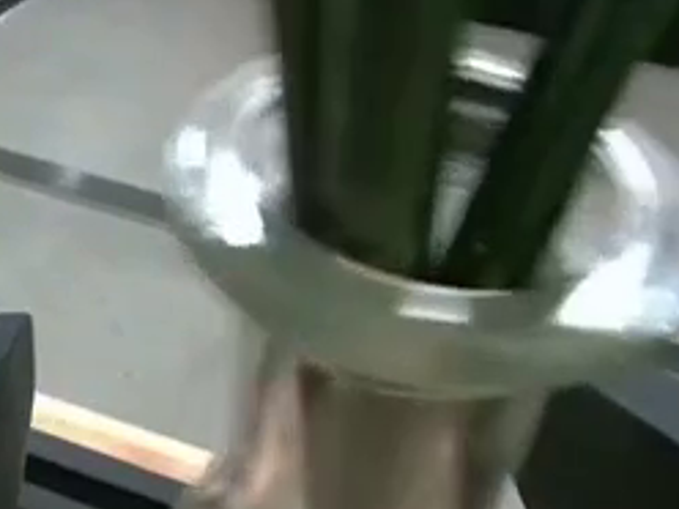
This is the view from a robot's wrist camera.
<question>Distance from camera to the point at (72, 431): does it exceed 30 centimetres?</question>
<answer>Nope</answer>
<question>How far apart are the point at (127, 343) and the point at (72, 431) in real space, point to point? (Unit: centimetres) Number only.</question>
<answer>121.6</answer>
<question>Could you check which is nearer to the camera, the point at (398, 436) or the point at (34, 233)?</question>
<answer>point at (398, 436)</answer>
